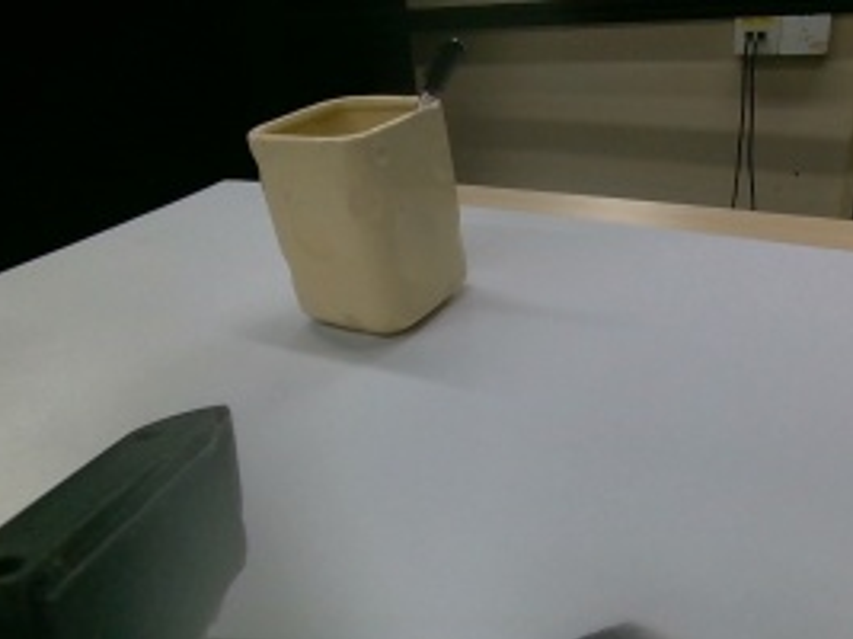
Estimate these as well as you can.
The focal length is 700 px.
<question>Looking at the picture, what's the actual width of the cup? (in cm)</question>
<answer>9.6 centimeters</answer>
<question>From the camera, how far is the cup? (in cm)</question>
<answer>31.7 centimeters</answer>
